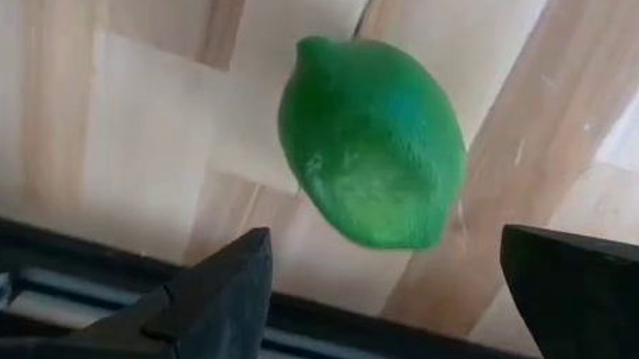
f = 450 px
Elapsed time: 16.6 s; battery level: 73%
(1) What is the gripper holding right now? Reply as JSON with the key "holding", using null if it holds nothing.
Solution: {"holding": null}
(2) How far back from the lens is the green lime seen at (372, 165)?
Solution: 11.4 centimeters
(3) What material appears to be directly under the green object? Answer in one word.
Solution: wood
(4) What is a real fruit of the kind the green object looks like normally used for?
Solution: flavouring food and drinks
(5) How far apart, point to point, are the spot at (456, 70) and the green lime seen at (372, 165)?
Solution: 5.8 centimeters
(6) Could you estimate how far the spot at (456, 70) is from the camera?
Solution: 15.0 centimeters
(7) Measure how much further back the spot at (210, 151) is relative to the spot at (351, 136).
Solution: 5.9 centimeters
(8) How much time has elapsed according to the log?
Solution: 16.6 s
